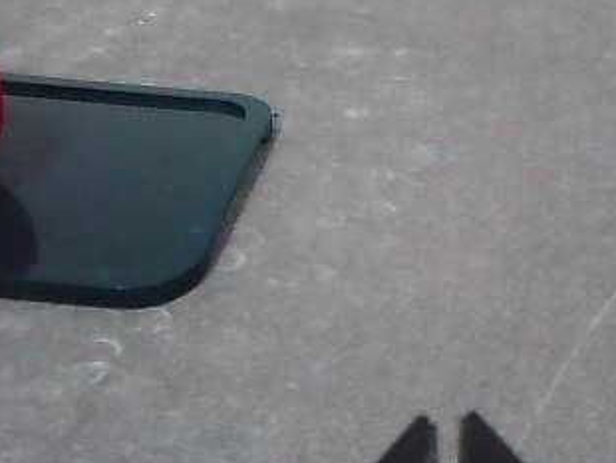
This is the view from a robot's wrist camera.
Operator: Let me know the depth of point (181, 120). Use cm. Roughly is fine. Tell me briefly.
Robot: Point (181, 120) appears at a camera distance of 45 centimeters.
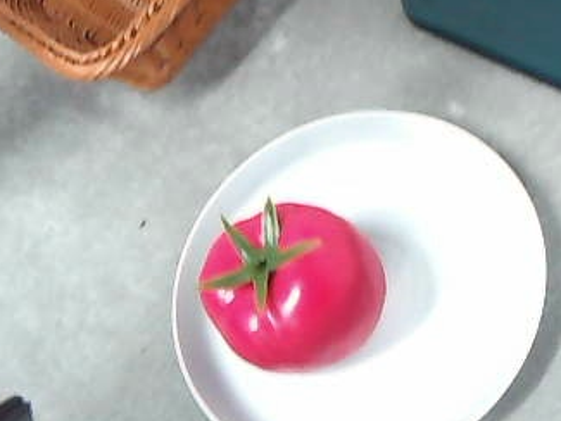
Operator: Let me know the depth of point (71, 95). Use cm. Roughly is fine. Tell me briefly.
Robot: Point (71, 95) appears at a camera distance of 52 centimeters.
